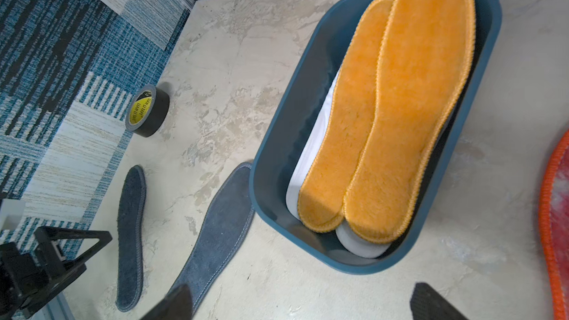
### If I'm looking through this camera, how far away is the white insole at (367, 250)?
The z-distance from the camera to the white insole at (367, 250) is 20.9cm.

### lateral delta fingertips to the white insole at (367, 250)
Compared with the fingertips, the white insole at (367, 250) sits off to the side by 5.9cm right.

### From the TCP, which is closer: the orange-yellow insole at (428, 42) or the dark teal storage box at (289, 131)?
Weighing the orange-yellow insole at (428, 42) against the dark teal storage box at (289, 131), the one closer to the hand is the dark teal storage box.

